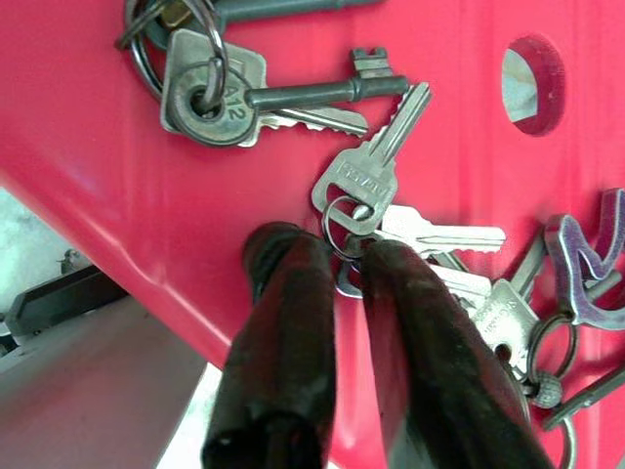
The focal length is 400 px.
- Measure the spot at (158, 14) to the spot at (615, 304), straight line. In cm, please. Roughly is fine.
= 17
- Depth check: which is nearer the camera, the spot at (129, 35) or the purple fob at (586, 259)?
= spot at (129, 35)
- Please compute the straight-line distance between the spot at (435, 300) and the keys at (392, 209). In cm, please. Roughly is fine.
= 5
